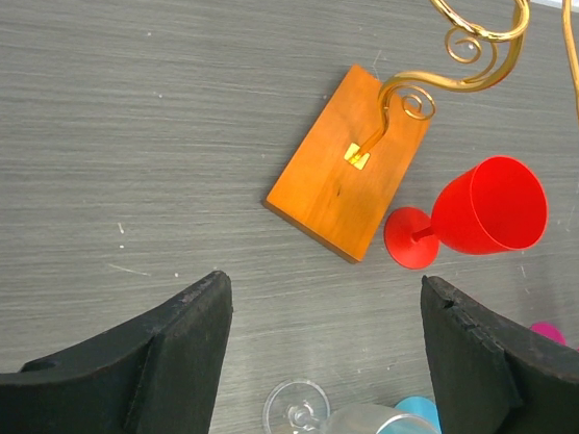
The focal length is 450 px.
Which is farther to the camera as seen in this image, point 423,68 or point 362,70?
point 423,68

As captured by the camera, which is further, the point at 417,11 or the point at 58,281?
the point at 417,11

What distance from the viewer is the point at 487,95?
2.036 ft

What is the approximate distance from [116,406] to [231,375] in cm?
38.0

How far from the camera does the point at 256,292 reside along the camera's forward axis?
1.499 feet

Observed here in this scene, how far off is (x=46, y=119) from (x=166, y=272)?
182 mm

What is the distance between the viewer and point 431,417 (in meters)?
0.465

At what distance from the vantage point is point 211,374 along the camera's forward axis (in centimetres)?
12.5

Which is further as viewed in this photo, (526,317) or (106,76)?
(526,317)

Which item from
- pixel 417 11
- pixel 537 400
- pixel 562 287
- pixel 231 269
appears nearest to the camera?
pixel 537 400

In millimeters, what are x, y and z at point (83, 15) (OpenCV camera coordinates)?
(-208, -206, 480)

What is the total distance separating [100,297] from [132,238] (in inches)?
2.33

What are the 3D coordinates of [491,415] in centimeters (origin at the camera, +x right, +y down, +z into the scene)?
(3.7, 3.7, 7.8)

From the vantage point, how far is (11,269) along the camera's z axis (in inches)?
15.92

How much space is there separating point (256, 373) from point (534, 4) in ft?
2.343

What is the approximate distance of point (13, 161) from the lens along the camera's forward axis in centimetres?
42.6

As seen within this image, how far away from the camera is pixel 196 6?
20.50 inches

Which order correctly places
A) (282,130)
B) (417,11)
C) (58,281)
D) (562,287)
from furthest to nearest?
(417,11)
(562,287)
(282,130)
(58,281)

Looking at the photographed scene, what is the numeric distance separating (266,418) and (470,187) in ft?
0.931

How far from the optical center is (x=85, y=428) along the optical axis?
6.4 cm

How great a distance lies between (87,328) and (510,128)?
58.0cm

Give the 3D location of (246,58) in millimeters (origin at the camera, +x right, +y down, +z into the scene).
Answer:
(-48, -180, 522)

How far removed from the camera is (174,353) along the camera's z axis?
9.6 cm
